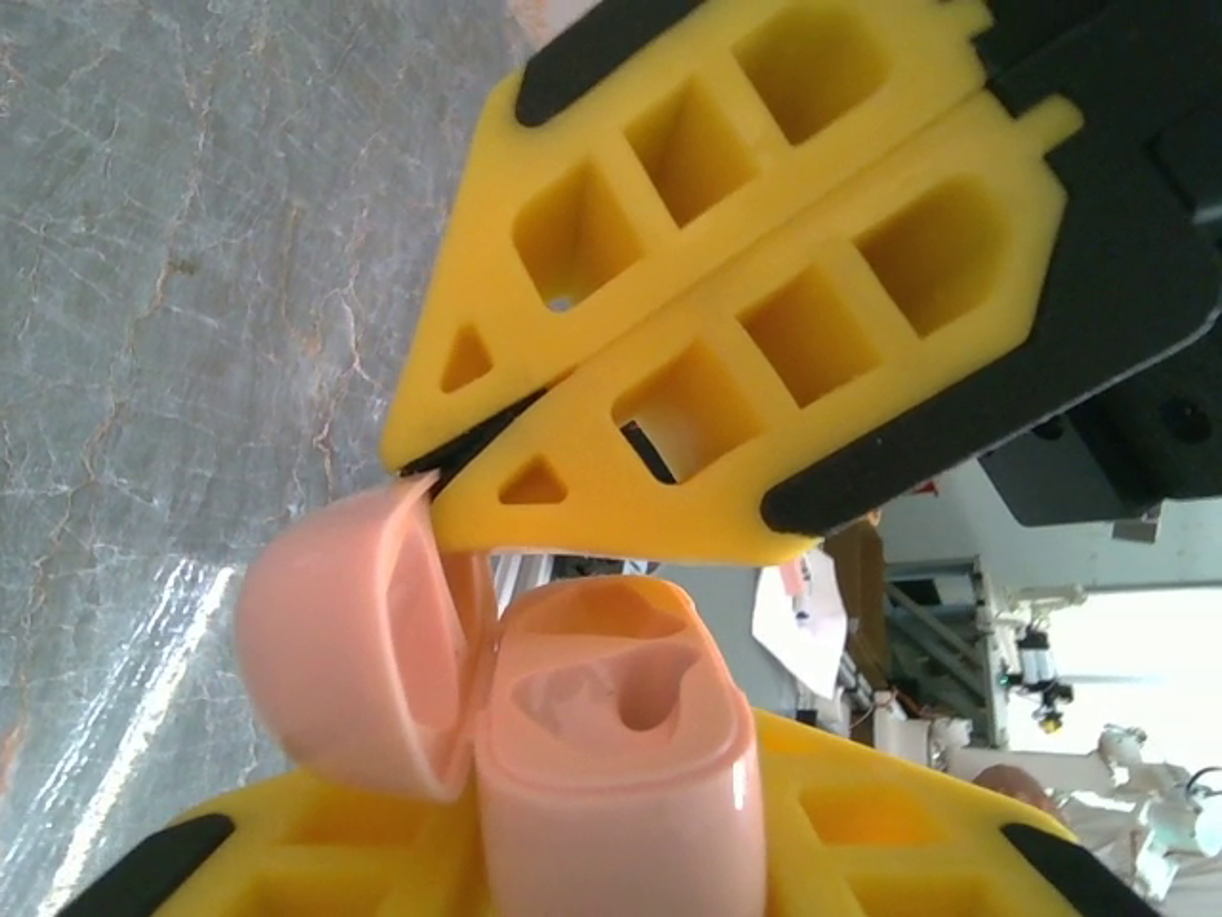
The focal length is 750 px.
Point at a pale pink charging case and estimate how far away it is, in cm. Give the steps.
Position in the image: (611, 734)
Endpoints: (241, 594), (762, 828)
Size in pixels = √((762 − 241)² + (828 − 594)²) = 571 px
Physical size ≈ 4.4 cm
Distance = focal length × physical size ÷ size in pixels = 750 × 4.4 ÷ 571 = 5.8 cm
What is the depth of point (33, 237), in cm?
25.7
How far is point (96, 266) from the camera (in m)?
0.273
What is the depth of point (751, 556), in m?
0.065
